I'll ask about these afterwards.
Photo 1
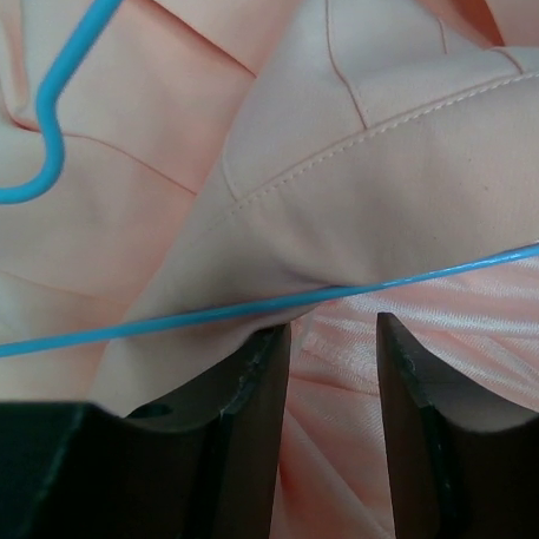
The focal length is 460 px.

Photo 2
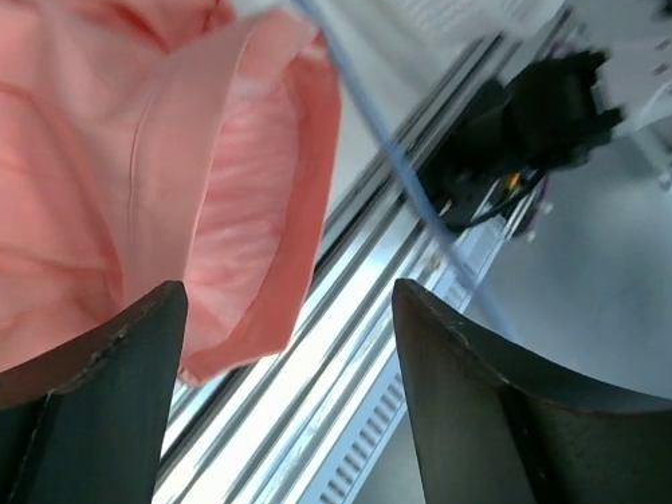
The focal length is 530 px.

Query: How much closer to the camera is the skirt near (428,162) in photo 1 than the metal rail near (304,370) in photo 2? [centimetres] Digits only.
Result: 29.9
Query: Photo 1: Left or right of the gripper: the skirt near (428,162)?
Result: right
